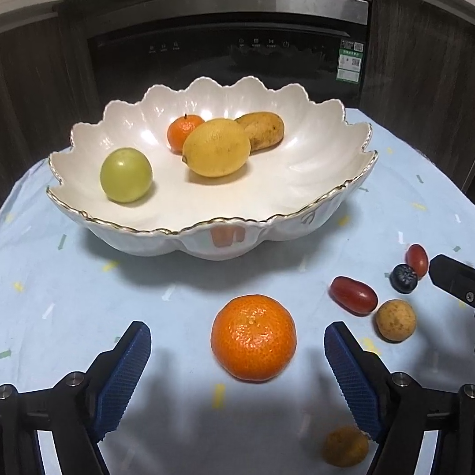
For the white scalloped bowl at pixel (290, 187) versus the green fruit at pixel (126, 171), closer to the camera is the green fruit.
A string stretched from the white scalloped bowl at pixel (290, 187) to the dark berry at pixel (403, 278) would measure 12.9 cm.
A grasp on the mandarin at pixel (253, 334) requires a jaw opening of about 4.4 cm.
